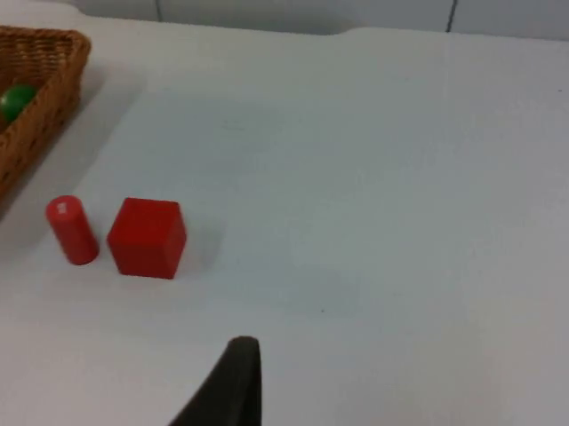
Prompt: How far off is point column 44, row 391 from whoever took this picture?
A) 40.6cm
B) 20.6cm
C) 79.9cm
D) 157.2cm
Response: A)

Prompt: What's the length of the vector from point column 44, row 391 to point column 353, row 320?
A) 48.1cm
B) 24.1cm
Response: B)

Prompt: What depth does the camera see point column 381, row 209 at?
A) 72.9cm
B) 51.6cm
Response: B)

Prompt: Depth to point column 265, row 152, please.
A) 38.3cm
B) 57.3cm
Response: B)

